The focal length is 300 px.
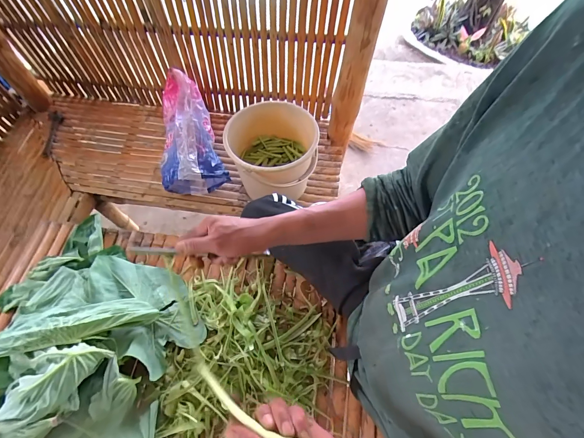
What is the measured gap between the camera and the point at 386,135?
200.4 cm

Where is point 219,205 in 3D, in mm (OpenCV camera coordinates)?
(-293, -52, 1219)

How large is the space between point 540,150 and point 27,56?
5.992 feet

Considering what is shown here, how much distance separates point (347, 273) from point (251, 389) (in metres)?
0.286

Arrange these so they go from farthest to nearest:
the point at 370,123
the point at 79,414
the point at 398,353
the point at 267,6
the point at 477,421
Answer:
the point at 370,123, the point at 267,6, the point at 79,414, the point at 398,353, the point at 477,421

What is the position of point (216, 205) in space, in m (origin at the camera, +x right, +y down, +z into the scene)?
(-0.306, -0.052, 1.216)

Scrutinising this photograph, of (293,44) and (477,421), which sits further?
(293,44)

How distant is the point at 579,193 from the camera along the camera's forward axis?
0.188 m

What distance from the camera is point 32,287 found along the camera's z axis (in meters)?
0.659

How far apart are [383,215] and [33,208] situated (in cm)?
138.4

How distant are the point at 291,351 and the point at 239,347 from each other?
0.107 meters

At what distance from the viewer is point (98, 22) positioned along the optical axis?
3.723 ft

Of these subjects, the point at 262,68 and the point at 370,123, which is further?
the point at 370,123

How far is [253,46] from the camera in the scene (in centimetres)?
121.3

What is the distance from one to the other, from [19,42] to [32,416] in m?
1.494

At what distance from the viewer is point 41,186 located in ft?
3.990

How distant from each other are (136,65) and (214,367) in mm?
1304

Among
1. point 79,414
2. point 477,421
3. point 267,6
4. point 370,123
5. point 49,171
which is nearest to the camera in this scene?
point 477,421

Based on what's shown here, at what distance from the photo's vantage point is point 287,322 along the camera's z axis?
0.646 m

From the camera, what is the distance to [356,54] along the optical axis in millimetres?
1027

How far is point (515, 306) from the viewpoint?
0.689ft

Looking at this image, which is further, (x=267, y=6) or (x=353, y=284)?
(x=267, y=6)

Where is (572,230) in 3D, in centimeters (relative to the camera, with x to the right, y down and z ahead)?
(16.7, 0.7, 18.6)
